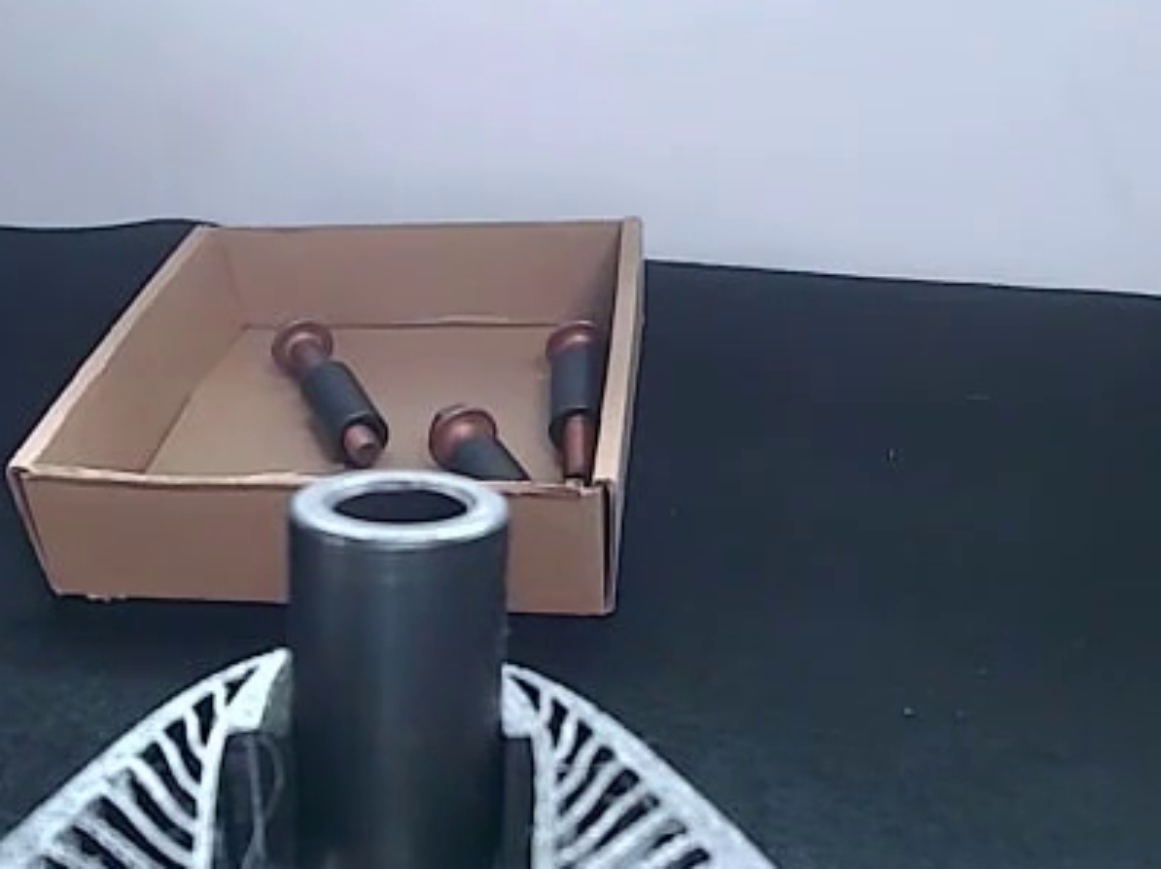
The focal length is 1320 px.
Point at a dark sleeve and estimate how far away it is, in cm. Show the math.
Location: (398, 672)
Endpoints: (292, 690), (498, 701)
Span in the image = √((498 - 292)² + (701 - 690)²) = 206 px
Real span ≈ 1.9 cm
Distance from the camera = focal length × real span / span in the image = 1320 × 1.9 / 206 = 12.2 cm
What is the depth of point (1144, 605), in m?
0.33
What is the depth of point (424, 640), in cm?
11.6
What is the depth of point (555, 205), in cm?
50.8
